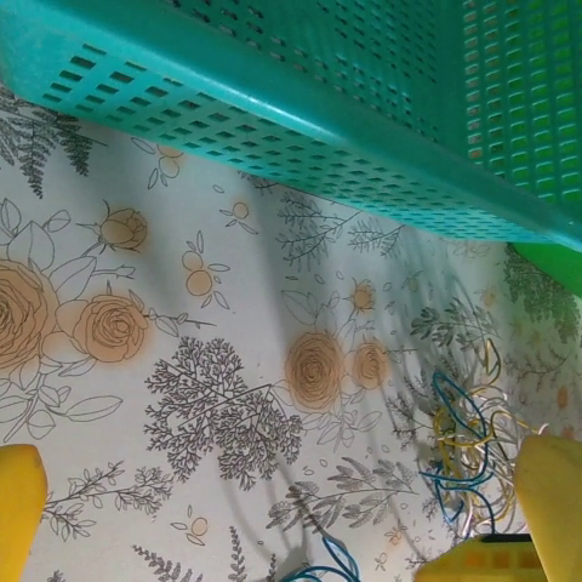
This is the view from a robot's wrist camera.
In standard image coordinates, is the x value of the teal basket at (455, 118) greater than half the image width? Yes.
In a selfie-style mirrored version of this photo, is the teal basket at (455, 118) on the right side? No.
